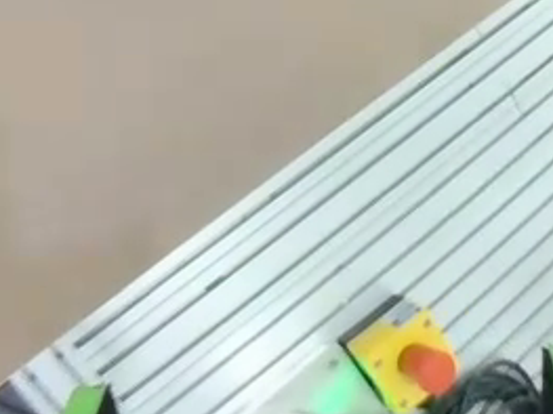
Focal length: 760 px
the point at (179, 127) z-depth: 48 centimetres.
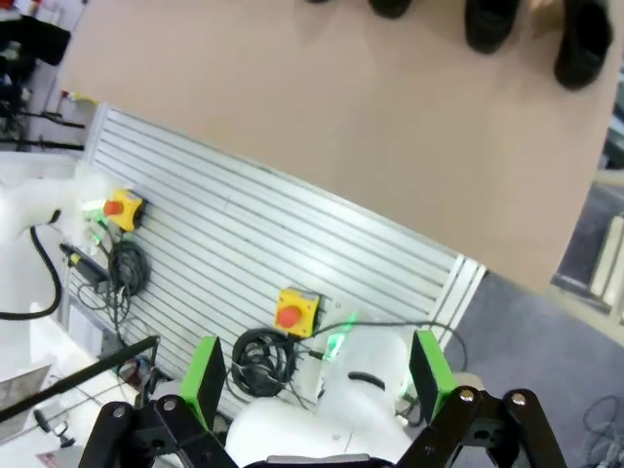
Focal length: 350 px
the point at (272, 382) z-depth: 72 centimetres.
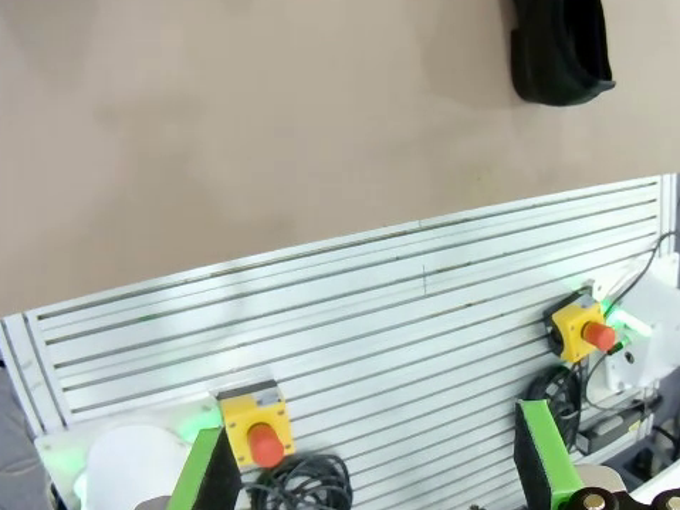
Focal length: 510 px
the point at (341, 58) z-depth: 42 centimetres.
